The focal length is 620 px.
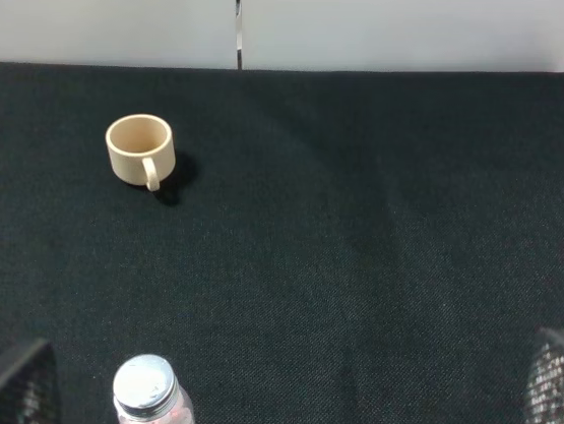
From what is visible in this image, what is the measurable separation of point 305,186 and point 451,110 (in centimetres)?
19.2

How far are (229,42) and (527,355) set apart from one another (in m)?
0.43

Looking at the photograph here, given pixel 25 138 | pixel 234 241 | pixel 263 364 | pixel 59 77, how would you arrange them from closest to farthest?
pixel 263 364, pixel 234 241, pixel 25 138, pixel 59 77

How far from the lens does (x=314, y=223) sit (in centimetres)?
51.4

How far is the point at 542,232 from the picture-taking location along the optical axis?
0.52 m

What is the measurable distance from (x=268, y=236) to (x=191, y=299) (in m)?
0.09

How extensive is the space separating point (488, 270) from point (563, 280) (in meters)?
0.06

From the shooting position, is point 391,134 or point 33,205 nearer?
point 33,205

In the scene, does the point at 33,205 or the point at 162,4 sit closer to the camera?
the point at 33,205

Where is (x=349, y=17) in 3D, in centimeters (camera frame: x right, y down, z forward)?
(6.9, -20.1, 64.9)

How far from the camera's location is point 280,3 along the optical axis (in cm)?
63.5

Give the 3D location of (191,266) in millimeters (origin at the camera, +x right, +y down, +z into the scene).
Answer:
(-70, 42, 476)

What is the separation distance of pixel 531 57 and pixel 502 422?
0.44 m

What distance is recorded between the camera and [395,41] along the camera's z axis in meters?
0.67

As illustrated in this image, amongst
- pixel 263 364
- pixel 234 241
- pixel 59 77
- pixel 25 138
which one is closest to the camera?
pixel 263 364

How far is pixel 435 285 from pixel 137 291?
0.23 meters

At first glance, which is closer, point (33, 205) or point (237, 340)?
point (237, 340)

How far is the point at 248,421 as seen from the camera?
394mm

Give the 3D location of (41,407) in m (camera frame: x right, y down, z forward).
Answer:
(-0.039, 0.032, 0.101)

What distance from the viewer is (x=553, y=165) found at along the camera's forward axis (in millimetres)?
582

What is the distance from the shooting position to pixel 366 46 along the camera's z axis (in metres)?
0.67

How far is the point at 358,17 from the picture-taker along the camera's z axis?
0.65 metres

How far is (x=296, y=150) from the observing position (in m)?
0.58
